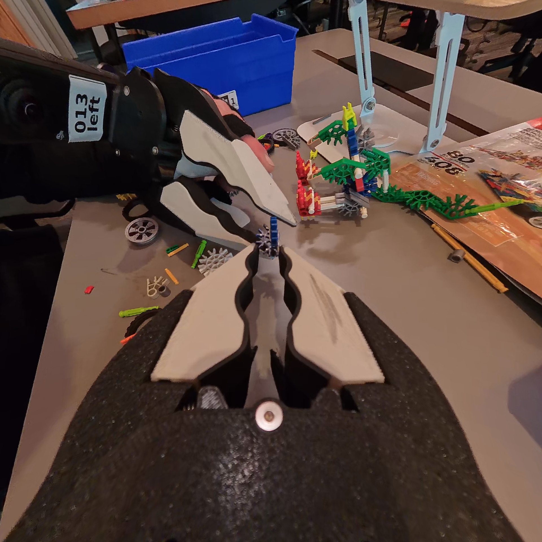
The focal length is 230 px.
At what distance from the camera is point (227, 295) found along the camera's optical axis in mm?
92

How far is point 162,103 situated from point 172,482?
19.2 cm

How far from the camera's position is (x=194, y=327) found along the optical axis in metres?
0.08

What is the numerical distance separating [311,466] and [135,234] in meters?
0.30

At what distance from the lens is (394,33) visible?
2234 millimetres

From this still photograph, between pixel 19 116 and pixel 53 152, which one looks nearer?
pixel 19 116

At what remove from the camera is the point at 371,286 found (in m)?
0.21

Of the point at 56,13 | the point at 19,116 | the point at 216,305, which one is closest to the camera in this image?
the point at 216,305

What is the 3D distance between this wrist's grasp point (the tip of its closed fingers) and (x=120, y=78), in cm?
15.9

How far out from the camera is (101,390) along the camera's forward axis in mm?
60

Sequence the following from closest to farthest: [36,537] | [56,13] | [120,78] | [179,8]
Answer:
[36,537] < [120,78] < [179,8] < [56,13]

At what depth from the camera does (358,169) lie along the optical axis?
0.648 feet

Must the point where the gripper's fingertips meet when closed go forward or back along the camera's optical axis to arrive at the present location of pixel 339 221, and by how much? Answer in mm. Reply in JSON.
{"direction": "forward", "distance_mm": 112}

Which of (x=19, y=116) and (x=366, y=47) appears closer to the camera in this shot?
(x=19, y=116)

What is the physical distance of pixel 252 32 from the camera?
499mm

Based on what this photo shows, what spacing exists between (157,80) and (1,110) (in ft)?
0.28

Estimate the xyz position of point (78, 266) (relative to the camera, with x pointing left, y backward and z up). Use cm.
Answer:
(22.5, -26.6, 0.5)

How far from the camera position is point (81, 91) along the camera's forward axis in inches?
5.61

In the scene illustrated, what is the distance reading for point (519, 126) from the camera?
32.1 centimetres

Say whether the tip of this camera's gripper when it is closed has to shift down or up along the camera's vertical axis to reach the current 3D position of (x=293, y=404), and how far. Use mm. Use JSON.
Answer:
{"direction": "down", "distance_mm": 112}

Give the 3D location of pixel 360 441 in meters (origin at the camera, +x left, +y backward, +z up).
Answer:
(-0.019, -0.047, -0.036)

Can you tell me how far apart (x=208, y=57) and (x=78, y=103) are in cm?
30.6

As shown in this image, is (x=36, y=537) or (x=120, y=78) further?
(x=120, y=78)

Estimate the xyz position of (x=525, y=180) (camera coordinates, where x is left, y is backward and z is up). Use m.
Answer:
(-0.290, -0.259, 0.103)

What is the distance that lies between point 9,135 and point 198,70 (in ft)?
1.13

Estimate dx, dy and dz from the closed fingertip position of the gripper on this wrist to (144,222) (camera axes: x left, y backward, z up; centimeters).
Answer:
(16.1, -13.6, 4.7)

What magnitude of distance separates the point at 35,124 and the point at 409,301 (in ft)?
0.94
